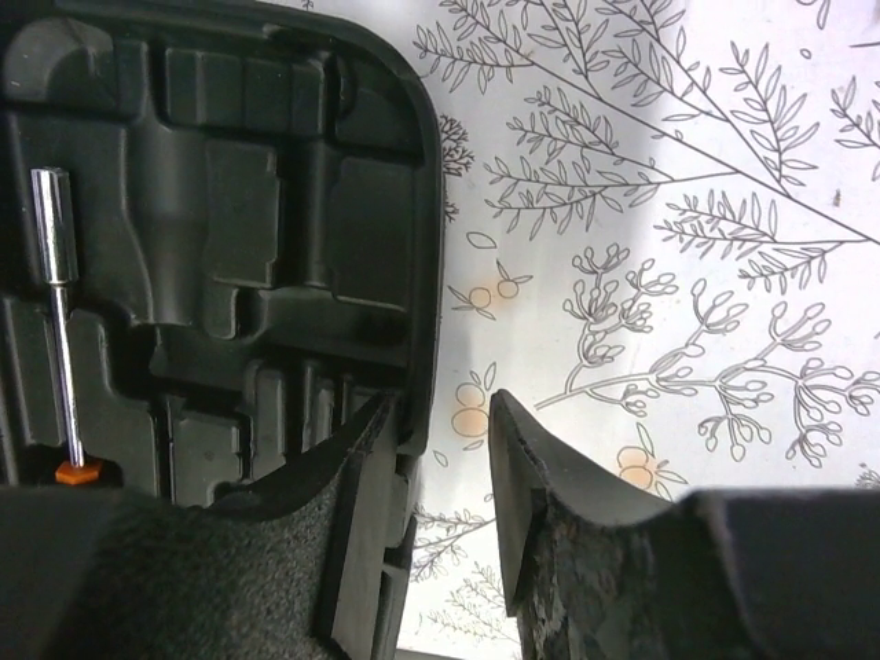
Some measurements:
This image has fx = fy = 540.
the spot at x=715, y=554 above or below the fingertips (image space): Below.
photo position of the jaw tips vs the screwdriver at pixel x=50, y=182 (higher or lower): Lower.
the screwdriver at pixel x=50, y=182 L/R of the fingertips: Left.
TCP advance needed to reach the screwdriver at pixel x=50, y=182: 5.1 cm.
